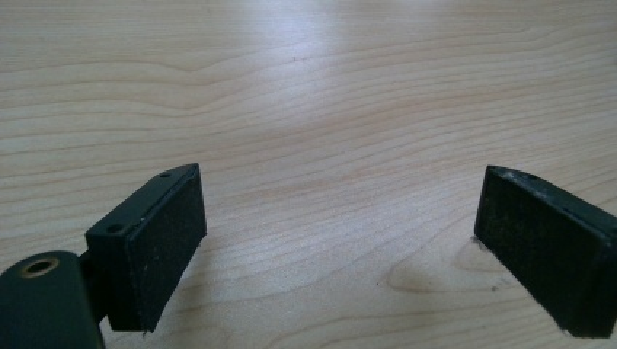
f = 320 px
**Question:** Would you say the spot at pixel column 320, row 208 sits under 0.22 metres away from the camera?
a) No b) Yes
**Answer:** b

**Question:** Depth of the spot at pixel column 22, row 223 from the viewer?
a) 0.27 metres b) 0.06 metres c) 0.17 metres d) 0.10 metres
**Answer:** d

**Question:** Is the spot at pixel column 275, row 25 nearer to the point the photo was taken from than the spot at pixel column 534, row 234?
a) Yes b) No
**Answer:** b

**Question:** Which of the spot at pixel column 454, row 162 or the spot at pixel column 496, row 313 is the shorter distance from the camera?
a) the spot at pixel column 454, row 162 b) the spot at pixel column 496, row 313
**Answer:** b

**Question:** Along the viewing direction, how far away is the spot at pixel column 527, row 96?
a) 0.12 metres b) 0.25 metres c) 0.08 metres d) 0.17 metres
**Answer:** d

